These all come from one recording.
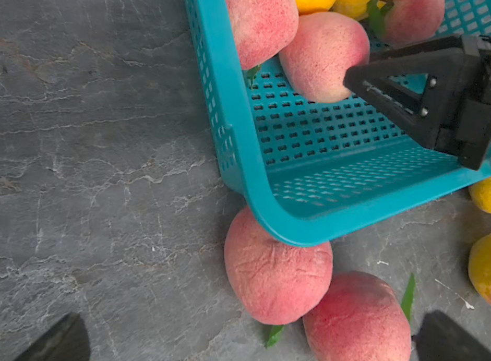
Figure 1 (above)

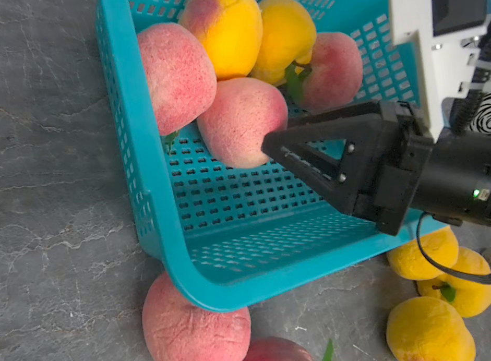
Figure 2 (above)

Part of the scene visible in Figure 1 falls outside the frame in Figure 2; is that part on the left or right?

left

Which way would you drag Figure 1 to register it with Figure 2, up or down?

down

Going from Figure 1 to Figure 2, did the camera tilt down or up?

up

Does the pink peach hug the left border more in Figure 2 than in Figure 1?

yes

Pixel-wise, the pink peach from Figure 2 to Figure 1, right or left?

right

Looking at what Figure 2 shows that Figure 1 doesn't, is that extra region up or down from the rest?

up

